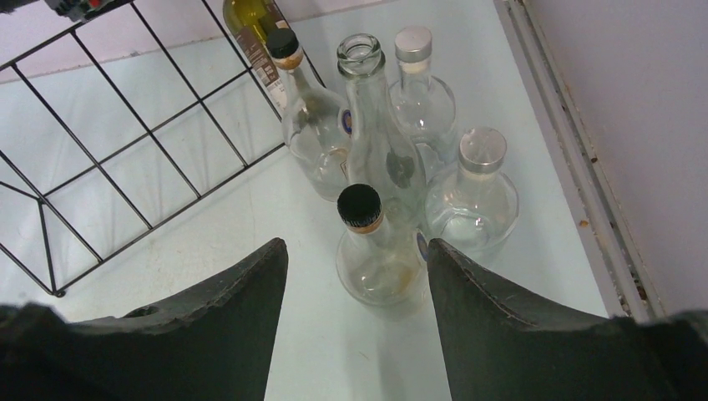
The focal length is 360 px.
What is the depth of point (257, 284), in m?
0.108
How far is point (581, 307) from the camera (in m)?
0.410
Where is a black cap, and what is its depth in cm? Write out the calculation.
Pixel: (360, 200)
Edges: (337, 205), (381, 205)
Span in pixels = 381 − 337 = 44 px
Real span ≈ 2.8 cm
Distance = focal length × real span ÷ span in pixels = 360 × 2.8 ÷ 44 = 22.9 cm
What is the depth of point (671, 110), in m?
0.389
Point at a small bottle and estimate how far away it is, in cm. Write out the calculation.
Pixel: (472, 196)
Edges: (444, 171), (518, 215)
Span in pixels = √((518 − 444)² + (215 − 171)²) = 86 px
Real span ≈ 7.7 cm
Distance = focal length × real span ÷ span in pixels = 360 × 7.7 ÷ 86 = 32.2 cm
